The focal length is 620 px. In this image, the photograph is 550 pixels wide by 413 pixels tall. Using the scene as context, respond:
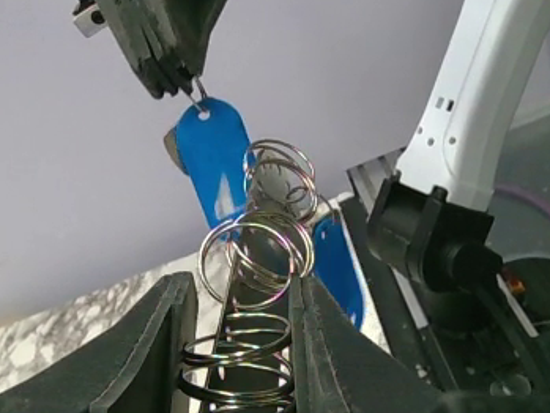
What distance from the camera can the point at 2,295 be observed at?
85.3 cm

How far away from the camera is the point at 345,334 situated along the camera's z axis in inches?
4.08

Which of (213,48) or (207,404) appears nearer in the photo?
(207,404)

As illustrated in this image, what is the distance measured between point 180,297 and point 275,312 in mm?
30

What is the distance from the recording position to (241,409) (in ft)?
0.39

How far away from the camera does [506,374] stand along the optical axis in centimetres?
48.6

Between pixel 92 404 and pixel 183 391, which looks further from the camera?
pixel 183 391

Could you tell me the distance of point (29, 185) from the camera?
77.1 cm

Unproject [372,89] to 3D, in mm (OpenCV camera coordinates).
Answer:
(118, -141, 749)

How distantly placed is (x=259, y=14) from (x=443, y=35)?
21.7 cm

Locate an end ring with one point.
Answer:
[278,178]

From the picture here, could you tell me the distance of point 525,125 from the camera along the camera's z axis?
748 millimetres

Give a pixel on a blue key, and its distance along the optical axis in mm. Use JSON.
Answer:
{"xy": [213, 152], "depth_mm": 191}

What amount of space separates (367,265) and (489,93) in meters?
0.27

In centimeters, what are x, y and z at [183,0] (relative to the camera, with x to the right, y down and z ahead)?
(-3.0, -6.7, 20.3)

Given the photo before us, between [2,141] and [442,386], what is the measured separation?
22.29 inches

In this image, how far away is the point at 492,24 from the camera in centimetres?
42.9

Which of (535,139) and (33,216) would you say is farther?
(33,216)

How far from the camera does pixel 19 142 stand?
2.429 feet
